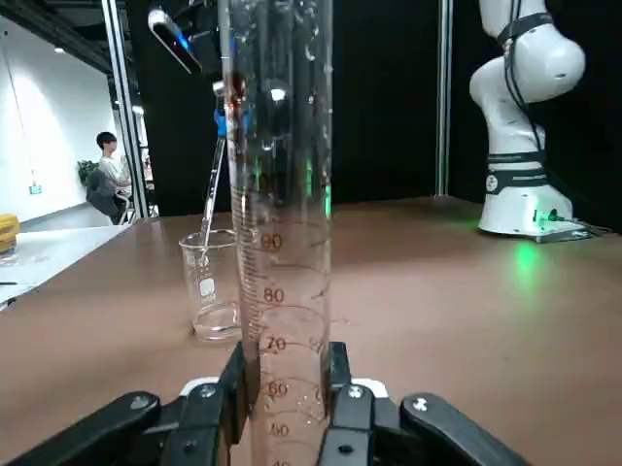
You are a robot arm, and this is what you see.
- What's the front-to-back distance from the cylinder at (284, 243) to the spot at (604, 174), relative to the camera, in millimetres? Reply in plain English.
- 698 mm behind.
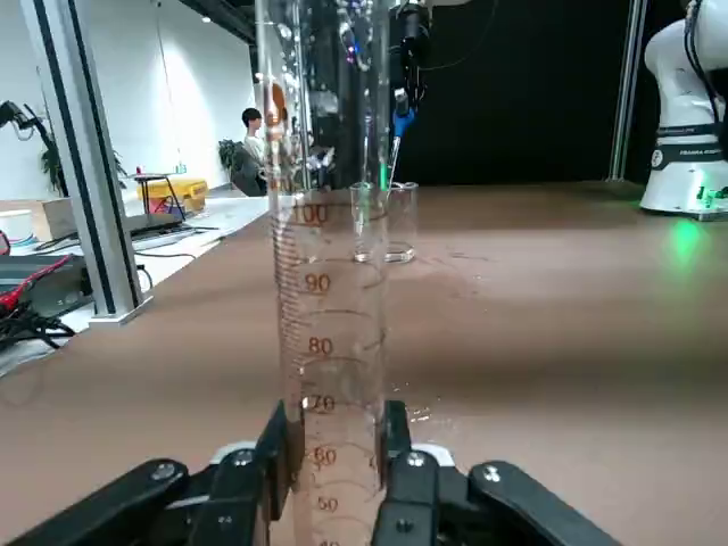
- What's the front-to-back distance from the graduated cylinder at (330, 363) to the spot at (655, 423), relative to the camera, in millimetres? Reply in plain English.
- 188 mm behind.
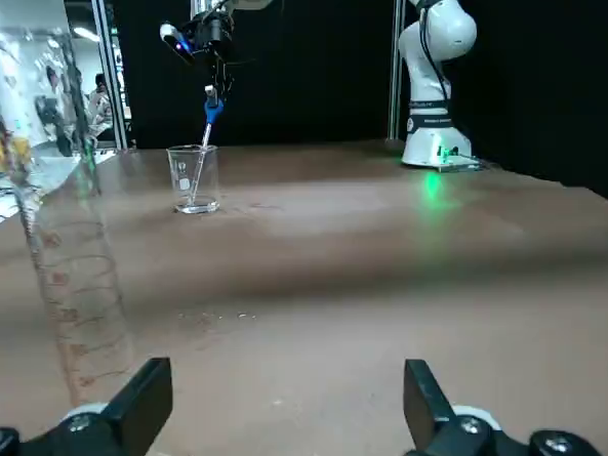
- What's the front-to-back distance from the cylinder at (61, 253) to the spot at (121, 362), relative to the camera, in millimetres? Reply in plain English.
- 27 mm behind.
